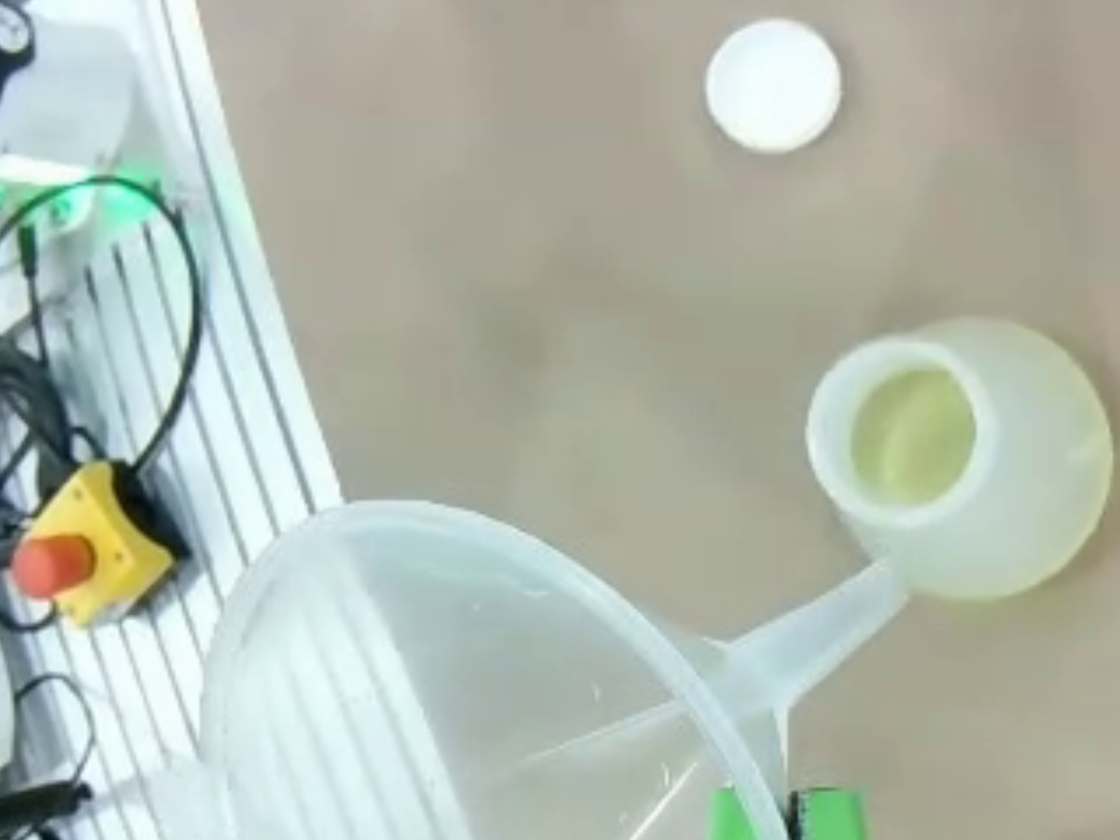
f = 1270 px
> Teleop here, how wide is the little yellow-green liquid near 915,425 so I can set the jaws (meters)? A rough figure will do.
Roughly 0.03 meters.
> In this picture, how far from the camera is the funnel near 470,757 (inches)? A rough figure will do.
The depth is 7 inches.
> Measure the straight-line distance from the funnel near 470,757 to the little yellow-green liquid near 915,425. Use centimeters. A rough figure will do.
My estimate is 18 centimeters.
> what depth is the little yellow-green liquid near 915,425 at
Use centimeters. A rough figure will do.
Depth: 32 centimeters.
